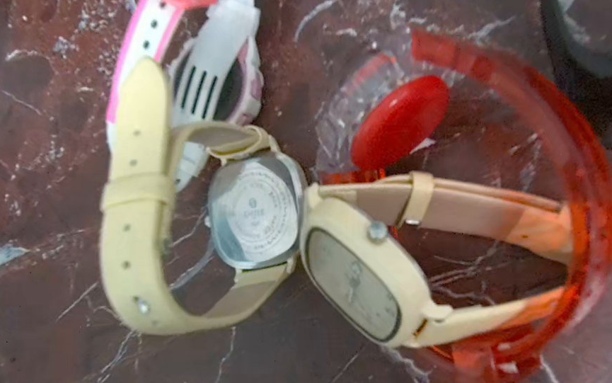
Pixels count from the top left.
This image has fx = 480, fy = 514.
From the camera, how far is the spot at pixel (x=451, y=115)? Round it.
0.14 m
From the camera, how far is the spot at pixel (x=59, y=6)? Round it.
0.21 m
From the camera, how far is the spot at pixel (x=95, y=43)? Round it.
0.20 m
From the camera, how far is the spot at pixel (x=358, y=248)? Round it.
0.09 m
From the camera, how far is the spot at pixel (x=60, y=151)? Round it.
0.20 m
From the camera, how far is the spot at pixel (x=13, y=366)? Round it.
0.20 m
